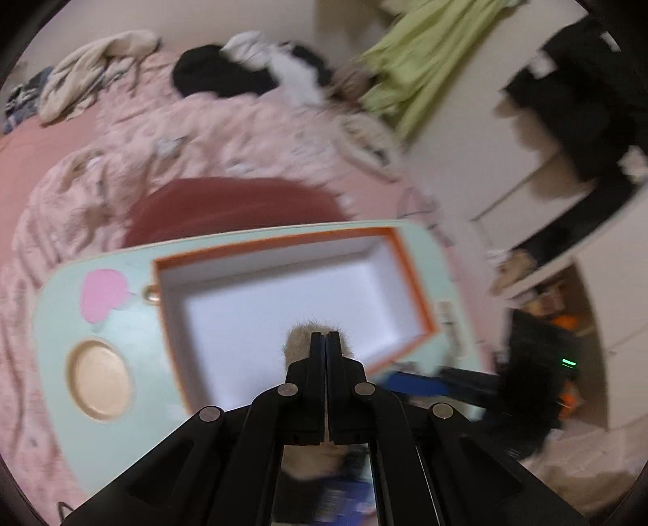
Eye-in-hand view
Tell me the distance from the viewpoint to the surface at (421, 96). -> 26.4 inches.
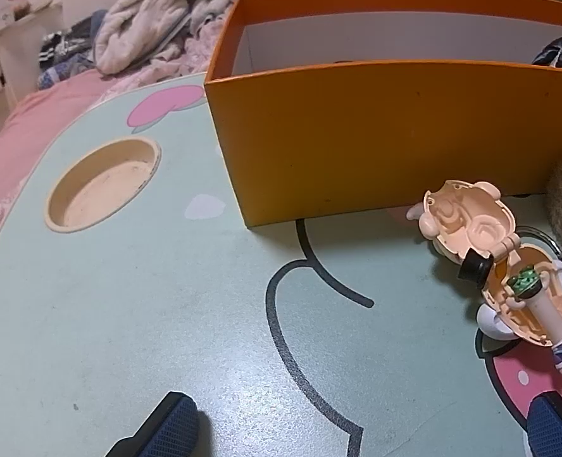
Tell me the distance from the viewpoint to the surface at (385, 62). -> 4.4 inches.
